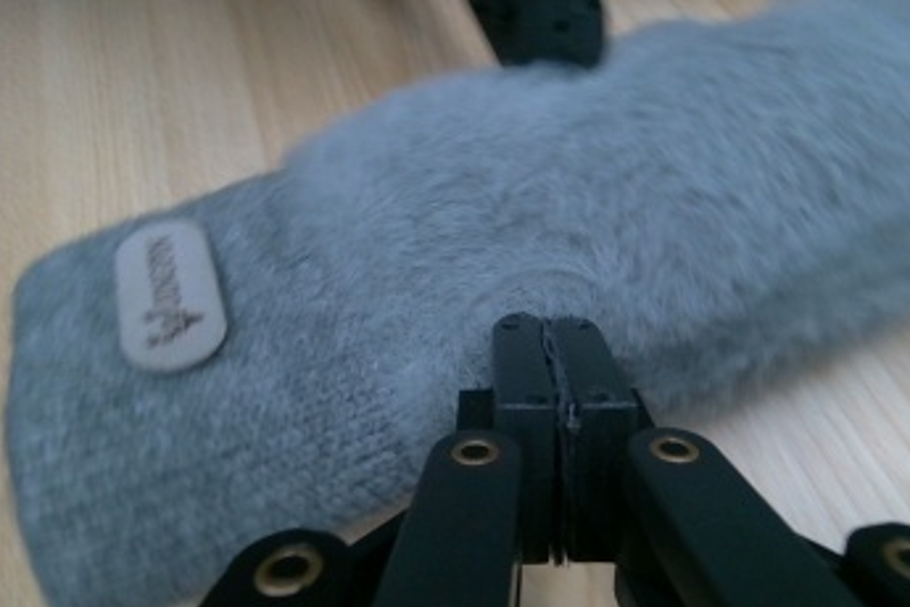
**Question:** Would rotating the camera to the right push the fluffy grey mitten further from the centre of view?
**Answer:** no

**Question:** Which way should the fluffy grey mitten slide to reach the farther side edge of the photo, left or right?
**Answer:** left

